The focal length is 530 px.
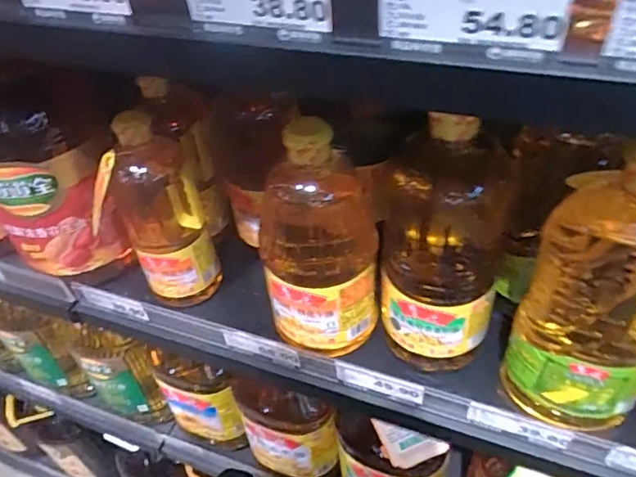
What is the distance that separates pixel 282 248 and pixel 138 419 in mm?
561

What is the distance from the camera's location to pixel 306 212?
50.4cm

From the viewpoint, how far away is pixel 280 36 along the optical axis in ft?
1.021

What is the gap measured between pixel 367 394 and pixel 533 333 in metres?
0.182

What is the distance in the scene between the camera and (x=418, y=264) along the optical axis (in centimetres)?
49.3

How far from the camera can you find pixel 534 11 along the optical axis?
0.822 ft

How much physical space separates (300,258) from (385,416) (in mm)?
187

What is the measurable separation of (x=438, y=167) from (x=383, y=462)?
419 mm

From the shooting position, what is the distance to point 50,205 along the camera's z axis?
1.916ft

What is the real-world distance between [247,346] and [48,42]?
14.02 inches

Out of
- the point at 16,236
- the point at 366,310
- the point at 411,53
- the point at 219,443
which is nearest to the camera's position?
the point at 411,53

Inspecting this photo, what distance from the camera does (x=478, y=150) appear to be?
0.448 m

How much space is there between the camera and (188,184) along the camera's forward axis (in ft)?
1.855

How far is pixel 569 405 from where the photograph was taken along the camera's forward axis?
0.480 meters

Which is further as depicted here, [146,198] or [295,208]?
[146,198]

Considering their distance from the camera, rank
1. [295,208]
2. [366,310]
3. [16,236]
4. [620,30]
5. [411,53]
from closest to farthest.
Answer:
[620,30] → [411,53] → [295,208] → [366,310] → [16,236]

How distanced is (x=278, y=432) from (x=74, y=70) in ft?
1.732

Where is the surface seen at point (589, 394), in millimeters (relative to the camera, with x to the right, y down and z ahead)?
(236, 136, 460)

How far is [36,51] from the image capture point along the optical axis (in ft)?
1.245

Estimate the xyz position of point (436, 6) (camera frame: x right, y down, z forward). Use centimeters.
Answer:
(5.9, -11.6, 26.6)

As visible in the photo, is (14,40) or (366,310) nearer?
(14,40)

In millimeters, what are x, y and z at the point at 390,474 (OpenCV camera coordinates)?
(94, 306, 690)

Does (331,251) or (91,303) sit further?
(91,303)
